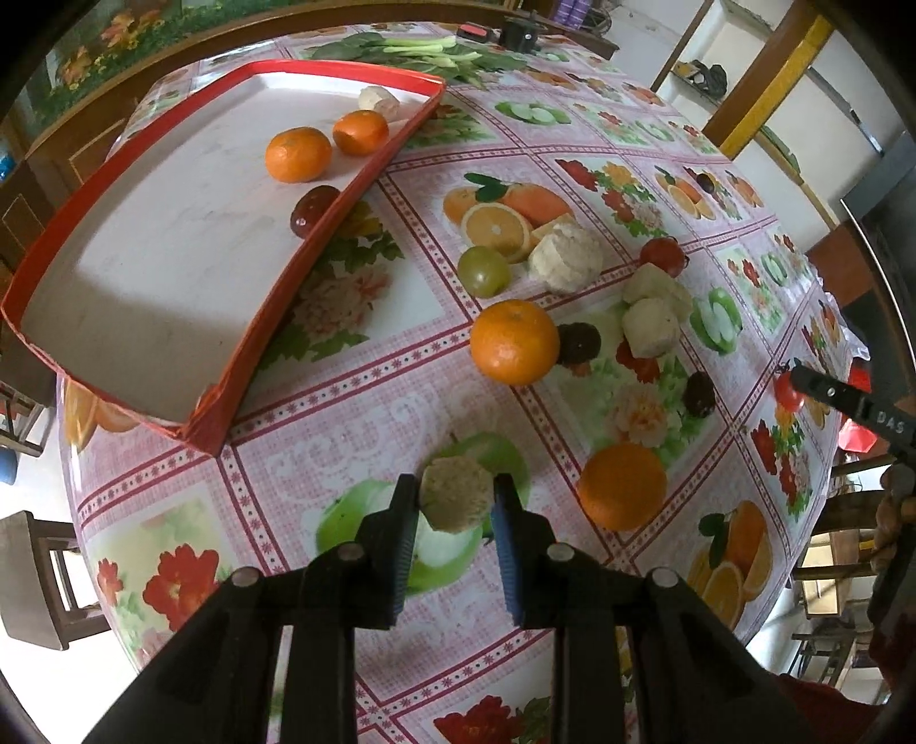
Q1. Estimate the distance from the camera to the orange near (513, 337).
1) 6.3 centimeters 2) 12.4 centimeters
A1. 2)

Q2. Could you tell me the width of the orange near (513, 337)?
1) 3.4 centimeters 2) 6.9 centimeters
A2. 1)

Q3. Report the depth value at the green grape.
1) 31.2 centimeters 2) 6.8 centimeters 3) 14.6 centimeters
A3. 3)

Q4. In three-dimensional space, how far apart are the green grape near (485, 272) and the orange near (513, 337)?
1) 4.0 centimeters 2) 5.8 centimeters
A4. 1)

